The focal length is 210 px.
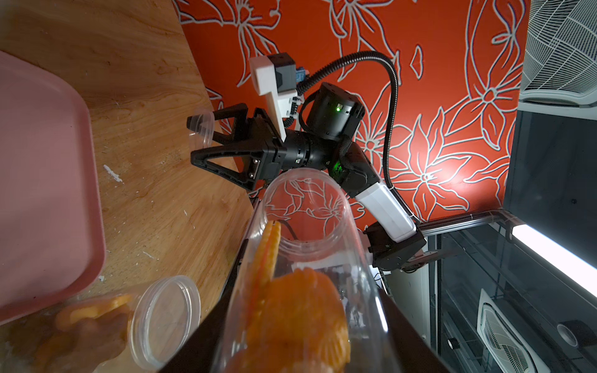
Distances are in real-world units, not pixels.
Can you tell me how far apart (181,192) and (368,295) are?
40.0cm

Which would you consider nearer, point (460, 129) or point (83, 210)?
point (83, 210)

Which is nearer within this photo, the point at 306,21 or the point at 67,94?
the point at 67,94

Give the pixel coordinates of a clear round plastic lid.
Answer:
[201, 129]

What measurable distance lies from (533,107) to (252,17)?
2.35 m

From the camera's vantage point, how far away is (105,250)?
0.787ft

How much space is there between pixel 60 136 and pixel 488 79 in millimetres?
975

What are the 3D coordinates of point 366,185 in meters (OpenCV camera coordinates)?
(0.107, 0.007, 0.348)

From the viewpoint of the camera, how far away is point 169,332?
178mm

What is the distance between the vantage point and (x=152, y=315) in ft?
0.53

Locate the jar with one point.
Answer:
(307, 226)

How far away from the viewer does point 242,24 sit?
60.5 cm

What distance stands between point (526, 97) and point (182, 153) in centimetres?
254.7

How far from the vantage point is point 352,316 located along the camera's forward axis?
8.0 cm

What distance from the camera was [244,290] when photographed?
0.271 feet

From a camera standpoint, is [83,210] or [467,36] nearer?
[83,210]

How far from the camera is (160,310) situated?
172 mm

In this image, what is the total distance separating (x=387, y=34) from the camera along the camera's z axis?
60.6 cm

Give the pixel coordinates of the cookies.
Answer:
[297,310]

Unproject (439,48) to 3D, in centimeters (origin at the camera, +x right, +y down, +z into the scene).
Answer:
(40.7, -36.4, 61.6)
